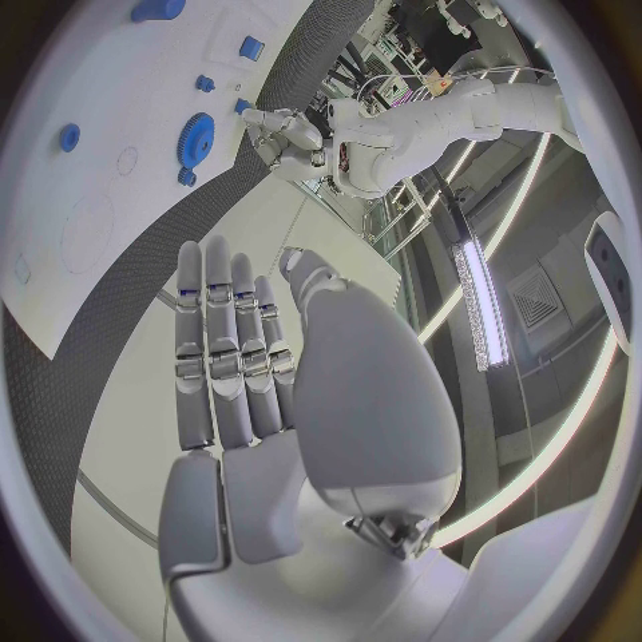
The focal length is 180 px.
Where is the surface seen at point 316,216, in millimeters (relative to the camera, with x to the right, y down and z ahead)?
(16, -642, 1294)

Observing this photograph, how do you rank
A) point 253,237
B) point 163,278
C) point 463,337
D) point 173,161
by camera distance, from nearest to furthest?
point 173,161 → point 163,278 → point 253,237 → point 463,337

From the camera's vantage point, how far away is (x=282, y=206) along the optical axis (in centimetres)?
120.3

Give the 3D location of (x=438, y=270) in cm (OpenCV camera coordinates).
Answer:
(181.9, -59.2, 226.2)

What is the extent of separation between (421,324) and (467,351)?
2.372 feet

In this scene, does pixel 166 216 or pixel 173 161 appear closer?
pixel 173 161

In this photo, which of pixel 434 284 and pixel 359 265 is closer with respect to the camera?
pixel 359 265

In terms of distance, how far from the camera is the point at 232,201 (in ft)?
1.367

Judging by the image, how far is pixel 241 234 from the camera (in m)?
1.099

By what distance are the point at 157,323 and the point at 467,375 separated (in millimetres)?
2664

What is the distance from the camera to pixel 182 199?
20.5 centimetres

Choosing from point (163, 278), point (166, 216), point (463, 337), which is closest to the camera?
point (166, 216)

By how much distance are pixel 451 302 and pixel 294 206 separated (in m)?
1.437

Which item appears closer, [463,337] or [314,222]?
[314,222]

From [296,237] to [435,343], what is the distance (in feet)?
6.698

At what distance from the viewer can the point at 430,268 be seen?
7.896 ft

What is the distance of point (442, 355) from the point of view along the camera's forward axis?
6.416 ft

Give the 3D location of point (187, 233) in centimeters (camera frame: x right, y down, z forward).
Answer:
(-23.7, -13.2, 27.7)

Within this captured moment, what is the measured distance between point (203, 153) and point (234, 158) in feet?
0.493

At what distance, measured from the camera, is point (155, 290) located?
9.99 inches

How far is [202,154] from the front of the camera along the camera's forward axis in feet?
0.529

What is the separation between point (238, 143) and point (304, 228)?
108.4 centimetres

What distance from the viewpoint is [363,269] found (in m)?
1.413
